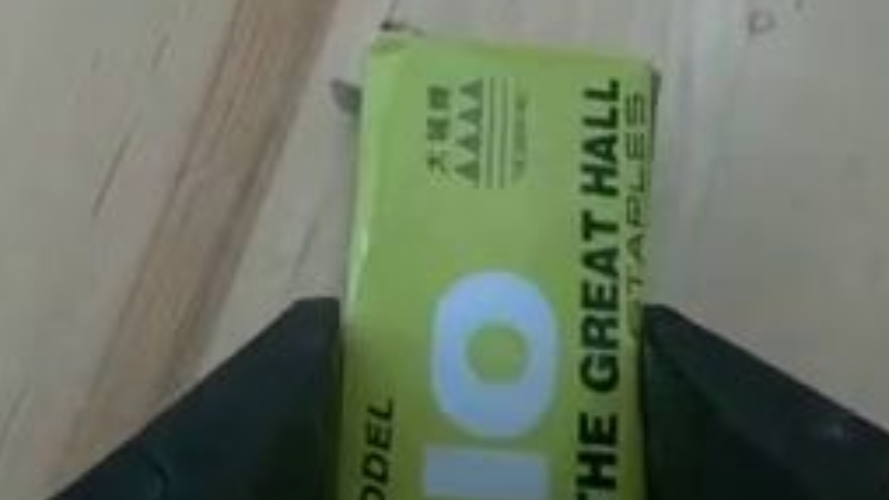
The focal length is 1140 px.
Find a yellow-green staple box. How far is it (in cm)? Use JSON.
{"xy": [491, 421], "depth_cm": 9.7}
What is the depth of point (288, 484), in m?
0.08
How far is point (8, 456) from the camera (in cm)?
11.5
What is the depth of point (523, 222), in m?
0.10
